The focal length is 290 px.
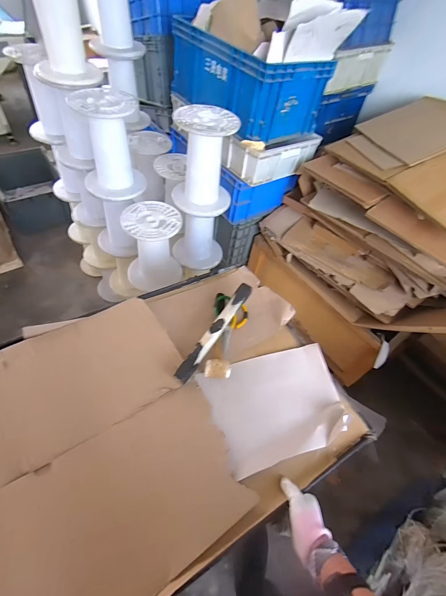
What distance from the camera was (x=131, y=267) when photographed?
1191 millimetres

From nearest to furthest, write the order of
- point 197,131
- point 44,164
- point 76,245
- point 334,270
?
1. point 197,131
2. point 334,270
3. point 76,245
4. point 44,164

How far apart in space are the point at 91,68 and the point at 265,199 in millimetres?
868

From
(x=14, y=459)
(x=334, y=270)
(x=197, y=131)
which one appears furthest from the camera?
(x=334, y=270)

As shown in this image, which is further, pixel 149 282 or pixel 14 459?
pixel 149 282

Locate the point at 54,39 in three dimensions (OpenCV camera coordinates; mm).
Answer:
(-536, -823, 929)

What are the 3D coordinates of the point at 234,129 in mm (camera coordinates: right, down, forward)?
(36, -516, 895)

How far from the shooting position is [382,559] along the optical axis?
996mm

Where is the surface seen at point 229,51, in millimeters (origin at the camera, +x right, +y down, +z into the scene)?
(22, -889, 1051)

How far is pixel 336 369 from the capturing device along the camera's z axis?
157.0 centimetres

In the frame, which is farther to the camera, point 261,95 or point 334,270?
point 334,270

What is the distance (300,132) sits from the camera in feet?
4.24

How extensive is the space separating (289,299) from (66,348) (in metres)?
1.20

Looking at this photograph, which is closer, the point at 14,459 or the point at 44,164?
the point at 14,459

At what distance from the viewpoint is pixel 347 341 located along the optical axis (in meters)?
1.42

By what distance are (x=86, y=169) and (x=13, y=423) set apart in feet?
3.21

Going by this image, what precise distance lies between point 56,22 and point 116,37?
1.272ft

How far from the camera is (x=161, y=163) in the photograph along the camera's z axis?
1.24 m

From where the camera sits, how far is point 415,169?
3.447ft

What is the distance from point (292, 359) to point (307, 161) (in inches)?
38.56

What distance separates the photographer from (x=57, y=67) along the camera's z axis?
97.6 cm

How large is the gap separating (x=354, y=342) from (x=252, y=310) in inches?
30.52

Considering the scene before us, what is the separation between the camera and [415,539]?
39.46 inches
